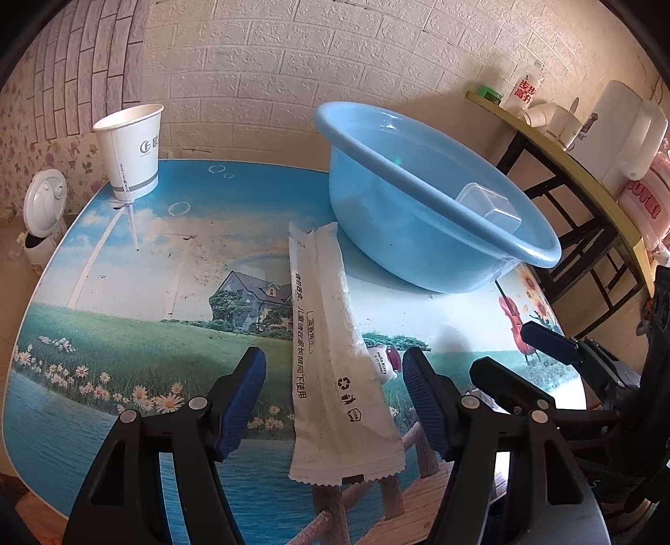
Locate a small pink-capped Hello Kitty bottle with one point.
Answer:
[383, 362]

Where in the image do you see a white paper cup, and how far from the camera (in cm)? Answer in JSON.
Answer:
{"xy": [132, 151], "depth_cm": 14.8}

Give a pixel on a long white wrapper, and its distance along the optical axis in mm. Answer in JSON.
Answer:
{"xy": [330, 348], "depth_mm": 129}

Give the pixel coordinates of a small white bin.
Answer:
[42, 209]

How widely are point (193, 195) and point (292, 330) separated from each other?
166 millimetres

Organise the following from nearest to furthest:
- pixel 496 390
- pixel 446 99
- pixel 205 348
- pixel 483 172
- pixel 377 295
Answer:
1. pixel 496 390
2. pixel 205 348
3. pixel 377 295
4. pixel 483 172
5. pixel 446 99

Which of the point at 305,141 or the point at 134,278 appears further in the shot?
the point at 305,141

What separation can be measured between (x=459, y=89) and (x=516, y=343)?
0.664 m

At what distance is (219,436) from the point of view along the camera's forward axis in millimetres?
62

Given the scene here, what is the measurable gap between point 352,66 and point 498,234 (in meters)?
0.605

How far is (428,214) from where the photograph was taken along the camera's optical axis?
0.132 m

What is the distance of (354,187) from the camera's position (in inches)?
6.57

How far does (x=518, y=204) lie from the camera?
23.2 centimetres

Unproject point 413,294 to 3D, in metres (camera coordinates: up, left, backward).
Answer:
(-0.008, -0.065, -0.203)

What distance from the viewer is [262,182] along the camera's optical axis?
0.810ft

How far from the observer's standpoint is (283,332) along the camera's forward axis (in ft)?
0.497

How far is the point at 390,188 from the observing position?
0.136m

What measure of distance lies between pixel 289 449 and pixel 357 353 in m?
0.061

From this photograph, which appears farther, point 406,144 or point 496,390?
point 406,144

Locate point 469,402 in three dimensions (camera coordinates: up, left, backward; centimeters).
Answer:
(-4.0, -4.6, -7.3)

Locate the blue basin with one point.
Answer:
(423, 209)

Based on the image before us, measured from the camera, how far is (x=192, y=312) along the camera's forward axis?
14.1 centimetres
